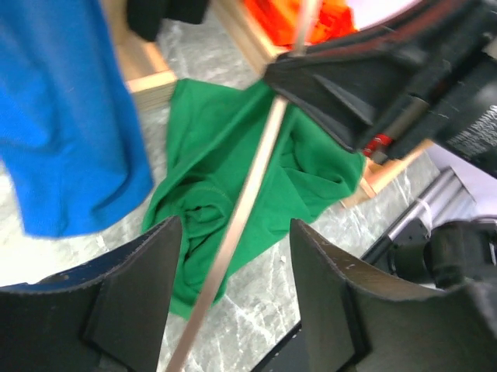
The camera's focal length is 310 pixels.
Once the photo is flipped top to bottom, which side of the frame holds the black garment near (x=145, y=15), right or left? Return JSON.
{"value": "left"}
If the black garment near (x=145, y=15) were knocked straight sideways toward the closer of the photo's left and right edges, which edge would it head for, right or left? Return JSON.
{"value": "left"}
